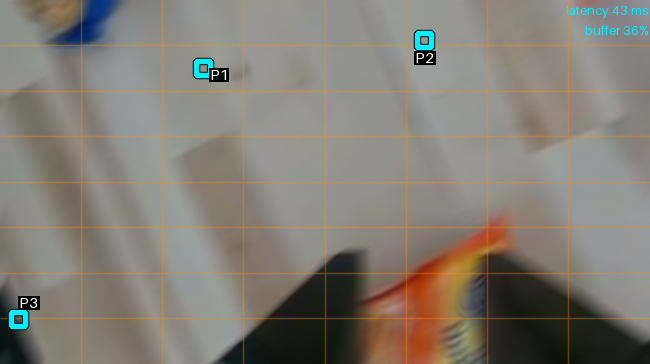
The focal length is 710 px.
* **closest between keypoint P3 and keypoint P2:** Keypoint P2.
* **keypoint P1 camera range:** 38.0 cm.
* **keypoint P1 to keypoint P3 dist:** 19.5 cm.
